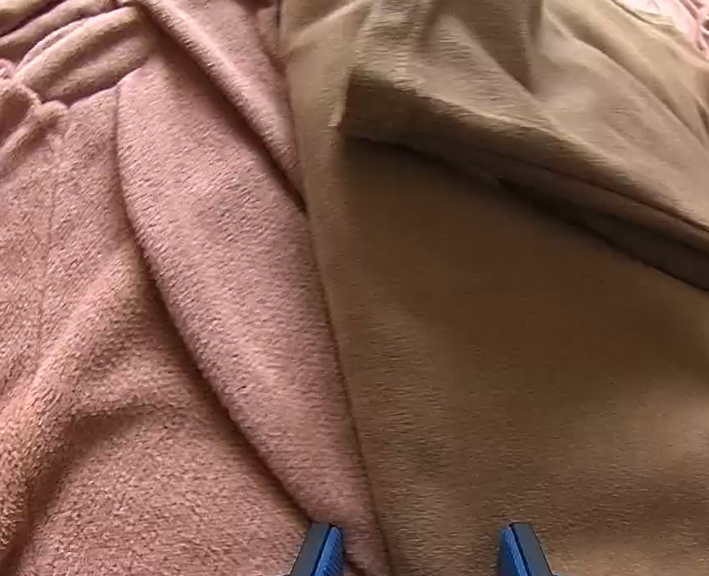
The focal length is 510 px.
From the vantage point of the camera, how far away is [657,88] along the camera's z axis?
0.20 meters

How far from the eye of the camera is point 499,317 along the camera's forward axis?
0.12 m

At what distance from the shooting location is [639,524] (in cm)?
10.6

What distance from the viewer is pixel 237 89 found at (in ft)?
0.50

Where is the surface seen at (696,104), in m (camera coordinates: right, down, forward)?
(0.176, -0.112, 0.220)

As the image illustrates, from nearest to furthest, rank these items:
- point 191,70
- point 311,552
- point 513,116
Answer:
point 311,552 < point 513,116 < point 191,70

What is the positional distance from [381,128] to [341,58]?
0.111ft

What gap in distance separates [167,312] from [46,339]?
34 mm

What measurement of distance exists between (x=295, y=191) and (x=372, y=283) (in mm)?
43

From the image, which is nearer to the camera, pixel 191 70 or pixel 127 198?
pixel 127 198

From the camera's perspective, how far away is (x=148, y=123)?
14.0 cm

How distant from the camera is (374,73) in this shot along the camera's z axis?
0.371 feet

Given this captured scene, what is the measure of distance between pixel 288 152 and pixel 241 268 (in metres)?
0.04

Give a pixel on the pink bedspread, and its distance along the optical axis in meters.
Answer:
(41, 325), 0.116 meters

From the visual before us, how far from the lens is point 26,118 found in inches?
5.34

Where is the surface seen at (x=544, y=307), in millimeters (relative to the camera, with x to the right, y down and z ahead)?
(49, 4, 125)

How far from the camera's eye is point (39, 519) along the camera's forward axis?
9.5 cm

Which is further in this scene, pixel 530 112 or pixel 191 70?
pixel 191 70

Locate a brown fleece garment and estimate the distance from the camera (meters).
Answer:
(580, 343), 0.124 meters
